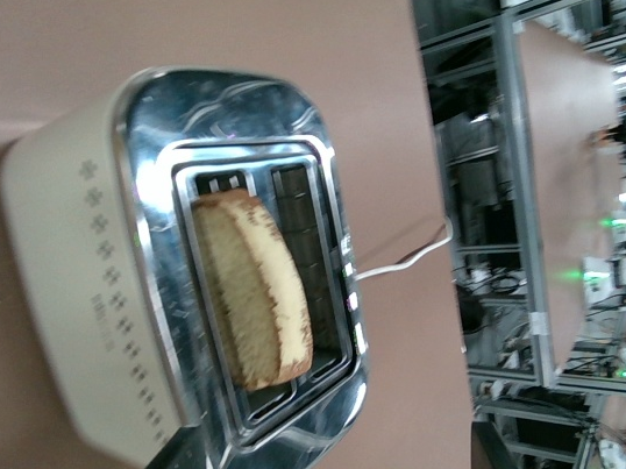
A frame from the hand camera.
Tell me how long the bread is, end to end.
It measures roughly 9.9 cm.

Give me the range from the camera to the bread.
Its depth is about 21.2 cm.

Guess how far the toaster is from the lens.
It's 22.9 cm away.

